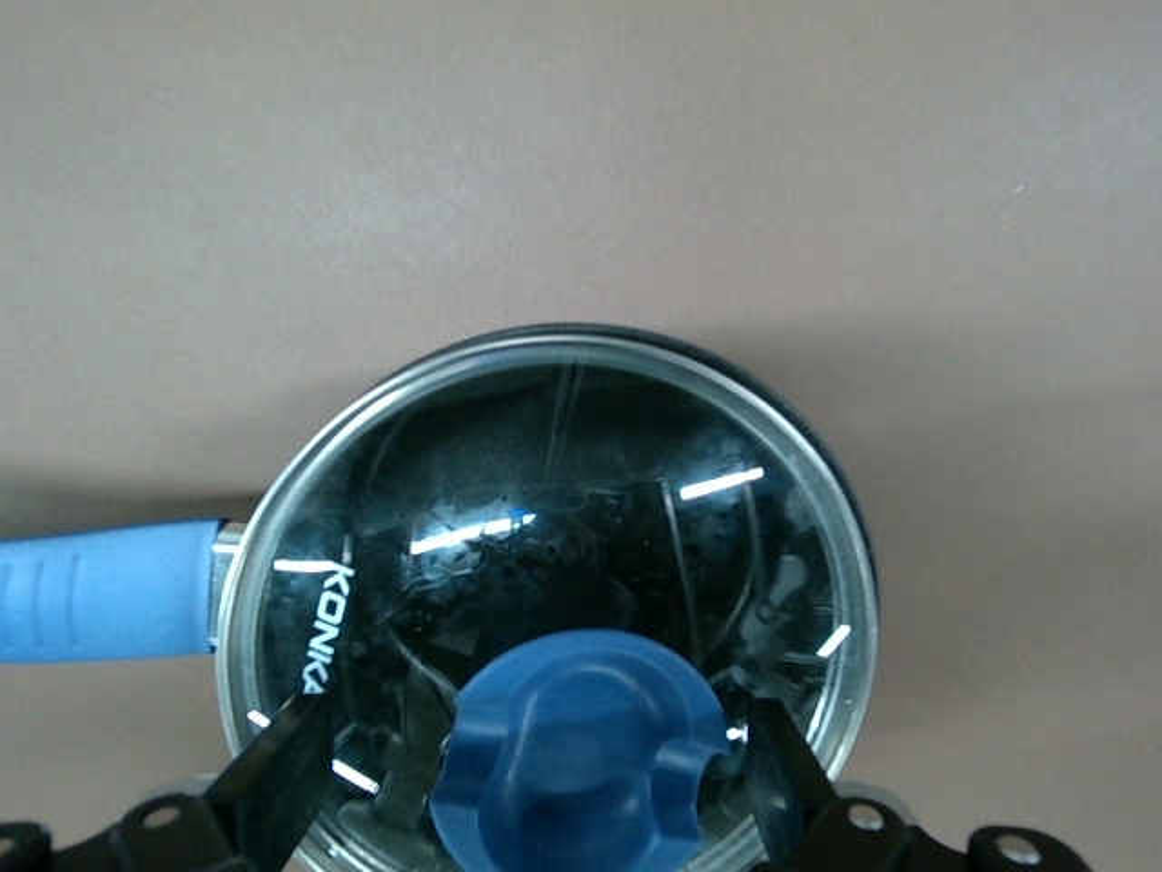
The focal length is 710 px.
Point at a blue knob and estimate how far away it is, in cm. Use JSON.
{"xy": [581, 754], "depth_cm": 14.0}
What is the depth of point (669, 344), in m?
0.176
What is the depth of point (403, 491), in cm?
17.4
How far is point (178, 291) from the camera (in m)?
0.245
